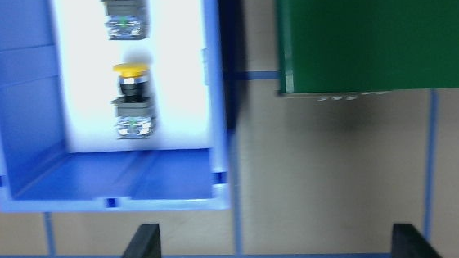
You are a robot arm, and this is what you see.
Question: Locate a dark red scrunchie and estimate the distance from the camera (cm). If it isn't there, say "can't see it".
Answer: can't see it

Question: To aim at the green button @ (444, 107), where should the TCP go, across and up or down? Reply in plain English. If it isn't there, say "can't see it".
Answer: can't see it

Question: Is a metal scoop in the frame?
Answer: no

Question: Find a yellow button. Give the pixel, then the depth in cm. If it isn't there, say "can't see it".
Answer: (131, 96), 40.7 cm

